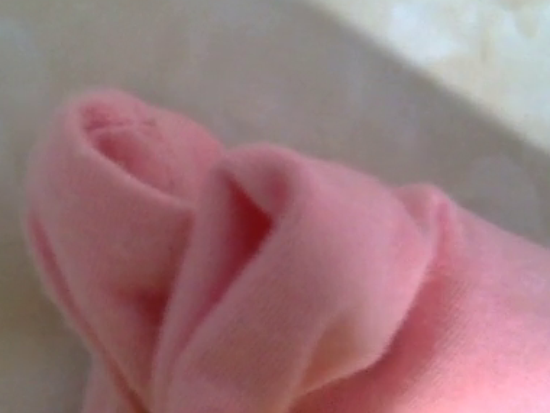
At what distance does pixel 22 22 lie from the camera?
80 mm

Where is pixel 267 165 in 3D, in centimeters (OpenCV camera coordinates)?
(-0.1, -0.5, 7.5)

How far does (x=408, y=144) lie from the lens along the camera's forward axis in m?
0.123

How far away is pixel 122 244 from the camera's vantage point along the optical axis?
0.078m

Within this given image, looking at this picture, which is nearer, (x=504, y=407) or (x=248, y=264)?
(x=248, y=264)

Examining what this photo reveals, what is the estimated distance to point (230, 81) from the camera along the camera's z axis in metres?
0.099

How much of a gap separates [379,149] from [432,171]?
0.016 m

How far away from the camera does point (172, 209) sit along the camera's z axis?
78 millimetres

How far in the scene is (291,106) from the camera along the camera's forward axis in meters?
0.106

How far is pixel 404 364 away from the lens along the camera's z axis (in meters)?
0.087

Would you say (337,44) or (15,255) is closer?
(15,255)

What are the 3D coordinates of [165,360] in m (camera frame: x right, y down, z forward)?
(-0.015, 0.020, 0.073)

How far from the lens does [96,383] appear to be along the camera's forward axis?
91mm

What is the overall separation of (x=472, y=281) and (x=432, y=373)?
0.016 metres

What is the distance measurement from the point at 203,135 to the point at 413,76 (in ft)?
0.159

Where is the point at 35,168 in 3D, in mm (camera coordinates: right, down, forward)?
(-36, -6, 82)

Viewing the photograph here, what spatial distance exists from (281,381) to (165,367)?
0.015 meters

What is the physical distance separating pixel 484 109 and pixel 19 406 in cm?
11.2

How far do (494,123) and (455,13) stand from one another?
0.027m

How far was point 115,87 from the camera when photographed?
3.49 inches

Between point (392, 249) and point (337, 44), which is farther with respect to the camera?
point (337, 44)
